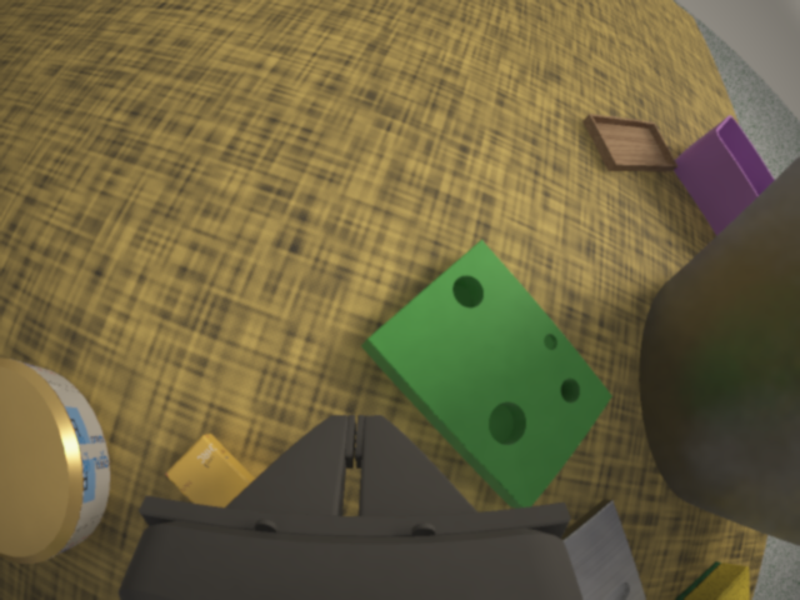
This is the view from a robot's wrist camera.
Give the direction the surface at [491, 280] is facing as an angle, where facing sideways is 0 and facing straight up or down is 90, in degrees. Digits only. 90
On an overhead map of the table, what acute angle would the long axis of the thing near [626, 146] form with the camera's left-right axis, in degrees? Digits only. 16
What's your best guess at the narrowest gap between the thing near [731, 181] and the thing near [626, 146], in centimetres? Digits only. 0.7
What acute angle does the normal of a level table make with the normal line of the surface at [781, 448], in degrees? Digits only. 78
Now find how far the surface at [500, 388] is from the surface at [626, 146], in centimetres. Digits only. 23.3
